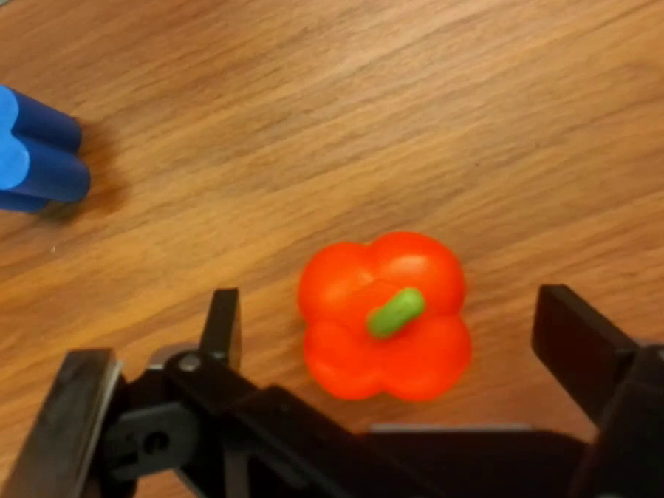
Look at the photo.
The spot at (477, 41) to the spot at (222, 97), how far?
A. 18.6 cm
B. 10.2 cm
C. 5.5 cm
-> B
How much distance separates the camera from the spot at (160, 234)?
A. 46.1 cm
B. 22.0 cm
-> B
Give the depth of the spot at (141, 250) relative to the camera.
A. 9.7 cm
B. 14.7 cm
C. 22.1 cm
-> C
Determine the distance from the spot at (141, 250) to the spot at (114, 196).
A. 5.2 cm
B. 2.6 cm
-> B
